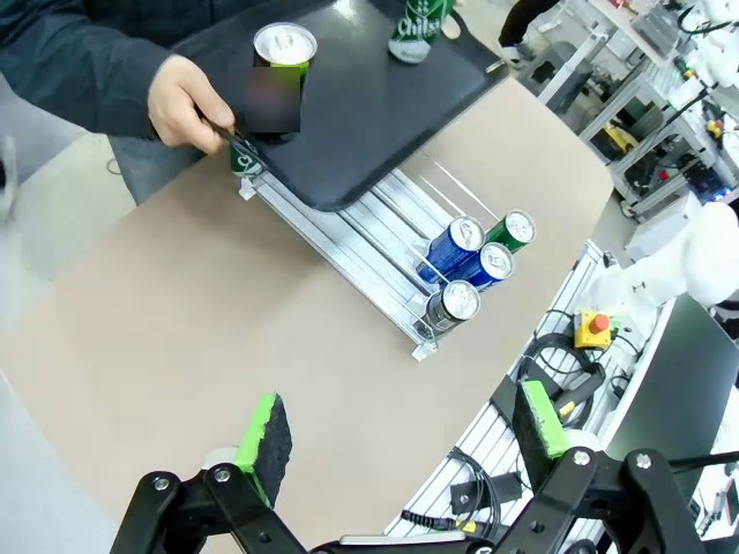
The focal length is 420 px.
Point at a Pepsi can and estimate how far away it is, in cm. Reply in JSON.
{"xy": [463, 237], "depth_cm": 53.5}
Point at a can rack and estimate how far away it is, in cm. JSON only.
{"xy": [375, 241], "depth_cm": 65.1}
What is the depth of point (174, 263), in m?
0.561
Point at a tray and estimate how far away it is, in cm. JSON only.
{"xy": [373, 106], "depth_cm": 53.1}
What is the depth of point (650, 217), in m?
2.096
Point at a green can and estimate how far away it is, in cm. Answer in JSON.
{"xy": [514, 231], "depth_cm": 55.9}
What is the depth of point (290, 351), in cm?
56.8
